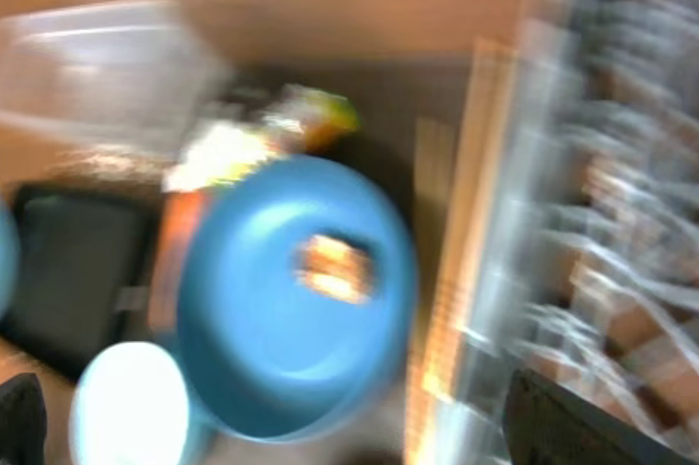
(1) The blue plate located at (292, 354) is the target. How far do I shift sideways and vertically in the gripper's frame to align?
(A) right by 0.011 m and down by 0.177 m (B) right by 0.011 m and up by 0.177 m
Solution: (A)
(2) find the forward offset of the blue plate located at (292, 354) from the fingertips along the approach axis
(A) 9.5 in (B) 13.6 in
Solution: (A)
